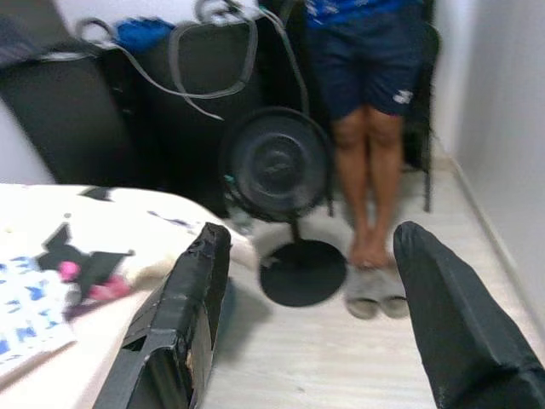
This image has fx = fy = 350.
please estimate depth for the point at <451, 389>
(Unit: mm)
Approx. 73 mm.
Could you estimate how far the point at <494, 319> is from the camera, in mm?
Approx. 68 mm.
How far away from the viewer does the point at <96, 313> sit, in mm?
Approx. 681 mm.
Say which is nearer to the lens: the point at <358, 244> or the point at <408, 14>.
The point at <408, 14>.
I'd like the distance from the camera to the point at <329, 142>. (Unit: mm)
Approx. 997 mm.
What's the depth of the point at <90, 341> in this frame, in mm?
Approx. 634 mm.
